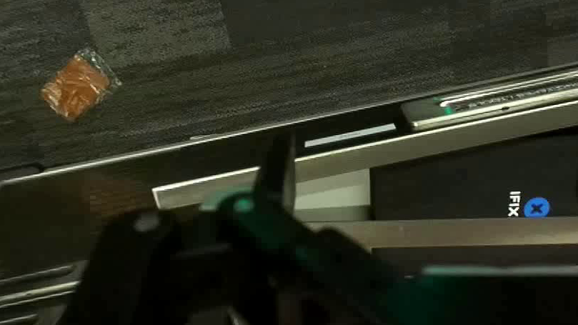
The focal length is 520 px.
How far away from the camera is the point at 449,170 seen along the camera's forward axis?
1.344 ft

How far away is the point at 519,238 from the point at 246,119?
0.997m

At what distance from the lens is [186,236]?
0.114m

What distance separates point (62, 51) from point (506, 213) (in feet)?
3.946

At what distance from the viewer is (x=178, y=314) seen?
0.114 meters

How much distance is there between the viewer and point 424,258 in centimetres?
44.1

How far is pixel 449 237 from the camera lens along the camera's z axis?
0.432 metres

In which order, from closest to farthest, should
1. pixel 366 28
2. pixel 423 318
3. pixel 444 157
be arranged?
1. pixel 423 318
2. pixel 444 157
3. pixel 366 28

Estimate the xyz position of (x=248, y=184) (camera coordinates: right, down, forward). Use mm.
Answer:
(-28, 15, 380)

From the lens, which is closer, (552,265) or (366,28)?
(552,265)

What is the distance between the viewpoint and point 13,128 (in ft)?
4.592

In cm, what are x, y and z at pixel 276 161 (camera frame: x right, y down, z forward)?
(-0.3, 0.0, 13.7)

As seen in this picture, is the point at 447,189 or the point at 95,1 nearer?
the point at 447,189

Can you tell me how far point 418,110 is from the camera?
39.1cm

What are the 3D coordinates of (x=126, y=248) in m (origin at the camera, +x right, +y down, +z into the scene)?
(-0.030, 0.016, 0.102)

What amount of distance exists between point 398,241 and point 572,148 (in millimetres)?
160

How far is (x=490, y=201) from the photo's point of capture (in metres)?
0.418

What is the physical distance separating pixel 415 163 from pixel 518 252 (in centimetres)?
12.1

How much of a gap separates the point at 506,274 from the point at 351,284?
32mm

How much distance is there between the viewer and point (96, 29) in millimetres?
1305

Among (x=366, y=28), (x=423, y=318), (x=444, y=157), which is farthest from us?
(x=366, y=28)

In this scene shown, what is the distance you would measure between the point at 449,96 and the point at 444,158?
4.9cm

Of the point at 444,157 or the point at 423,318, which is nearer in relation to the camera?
the point at 423,318
